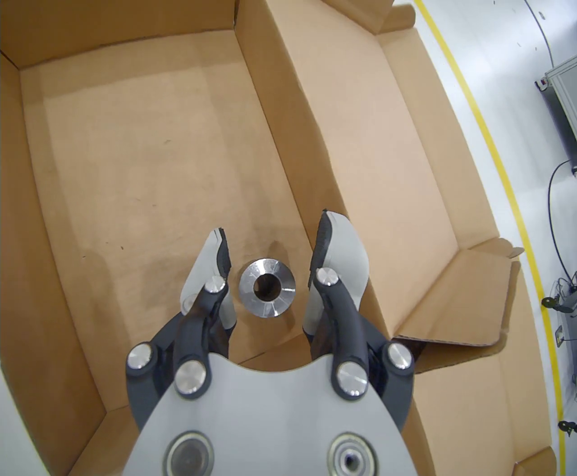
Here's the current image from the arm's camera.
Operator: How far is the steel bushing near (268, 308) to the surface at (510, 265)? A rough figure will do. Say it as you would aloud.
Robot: Twenty-four centimetres
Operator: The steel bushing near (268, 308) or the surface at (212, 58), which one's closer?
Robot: The steel bushing near (268, 308)
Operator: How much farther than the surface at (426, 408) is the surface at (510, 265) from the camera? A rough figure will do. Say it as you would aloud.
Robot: Five centimetres
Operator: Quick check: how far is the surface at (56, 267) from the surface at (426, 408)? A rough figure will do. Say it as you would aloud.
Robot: Twenty-nine centimetres
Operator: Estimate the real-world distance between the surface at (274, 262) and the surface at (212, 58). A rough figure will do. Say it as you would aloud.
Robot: Twenty centimetres
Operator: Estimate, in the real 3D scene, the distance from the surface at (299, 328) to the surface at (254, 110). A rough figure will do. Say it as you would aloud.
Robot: Twenty-one centimetres
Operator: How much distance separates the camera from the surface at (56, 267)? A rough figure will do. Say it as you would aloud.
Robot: Sixteen centimetres
